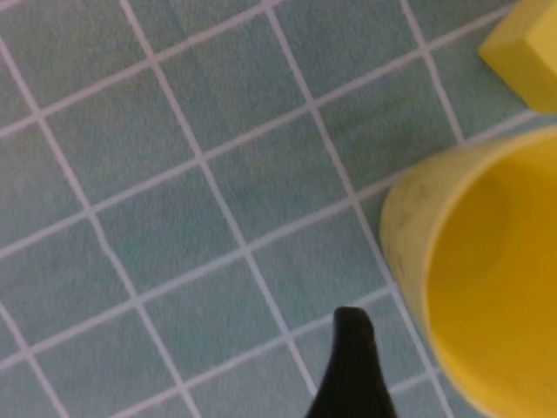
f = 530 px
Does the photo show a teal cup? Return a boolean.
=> False
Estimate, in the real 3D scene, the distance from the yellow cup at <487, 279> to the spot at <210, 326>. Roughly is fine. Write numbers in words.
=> Twelve centimetres
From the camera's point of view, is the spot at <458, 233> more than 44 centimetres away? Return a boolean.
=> False
